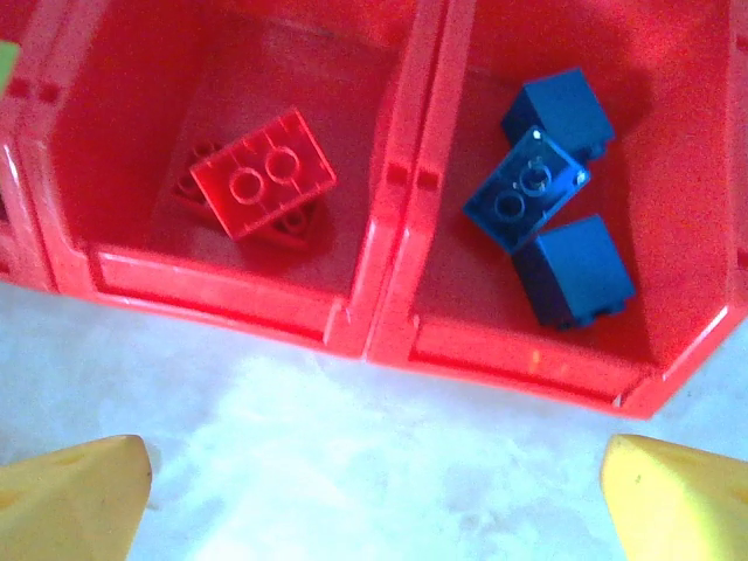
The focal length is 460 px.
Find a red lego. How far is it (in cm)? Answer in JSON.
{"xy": [274, 170], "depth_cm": 18.0}
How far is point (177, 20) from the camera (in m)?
0.20
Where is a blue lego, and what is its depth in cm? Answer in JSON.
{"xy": [573, 274], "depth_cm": 19.5}
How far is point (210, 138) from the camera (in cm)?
22.5
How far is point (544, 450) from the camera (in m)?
0.21
